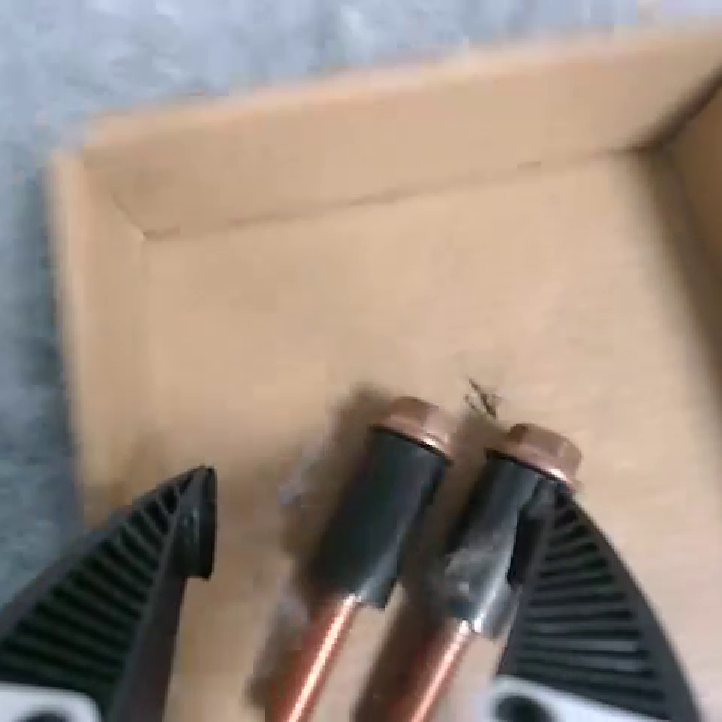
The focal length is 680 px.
[request] In image coordinates, must the cardboard box at 504,218 move up or down to reach the copper hex-head bolt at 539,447?
a: up
b: down
[reply] b
[request] Considering only horizontal position, should the cardboard box at 504,218 be moved right or left to be centred in the frame?
a: left
b: right
[reply] a
[request] which way would the copper hex-head bolt have to go, left or right, to be in the middle of the frame horizontally?
a: right
b: left
[reply] b
